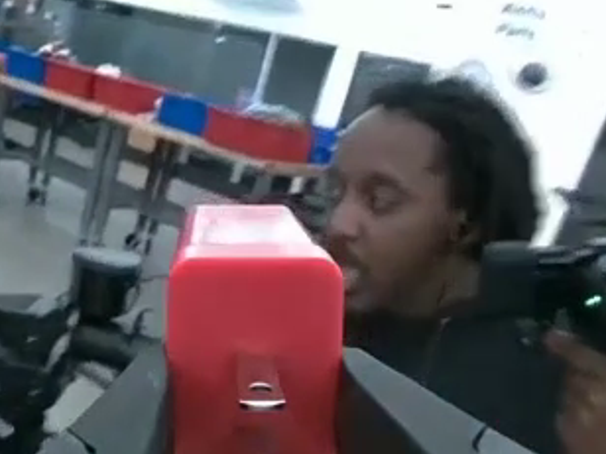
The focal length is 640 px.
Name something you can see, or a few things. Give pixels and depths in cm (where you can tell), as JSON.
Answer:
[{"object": "block", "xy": [256, 325], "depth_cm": 9.6}, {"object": "person", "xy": [443, 236]}]

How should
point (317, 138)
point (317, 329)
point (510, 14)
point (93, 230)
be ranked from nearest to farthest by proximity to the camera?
point (317, 329), point (317, 138), point (93, 230), point (510, 14)

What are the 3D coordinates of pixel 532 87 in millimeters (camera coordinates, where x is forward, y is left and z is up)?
(4240, -1369, 848)

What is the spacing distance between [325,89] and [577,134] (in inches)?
62.43

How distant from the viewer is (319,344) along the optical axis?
0.320 ft

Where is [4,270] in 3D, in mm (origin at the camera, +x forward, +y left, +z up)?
(3130, 1562, -224)

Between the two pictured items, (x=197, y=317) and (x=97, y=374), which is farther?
(x=97, y=374)

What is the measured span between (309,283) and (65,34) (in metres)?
5.337

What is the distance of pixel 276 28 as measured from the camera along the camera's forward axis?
4779 millimetres

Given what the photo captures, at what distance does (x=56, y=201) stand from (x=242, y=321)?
4.918 meters

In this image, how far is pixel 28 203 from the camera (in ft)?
14.697

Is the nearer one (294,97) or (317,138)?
(317,138)

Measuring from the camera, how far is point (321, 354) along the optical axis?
9.8 cm

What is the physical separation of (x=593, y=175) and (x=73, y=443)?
14.455 feet

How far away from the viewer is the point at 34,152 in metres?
4.359

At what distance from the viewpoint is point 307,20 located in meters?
4.685

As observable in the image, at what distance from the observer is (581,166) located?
414.0 centimetres

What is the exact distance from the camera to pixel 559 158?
13.715 ft
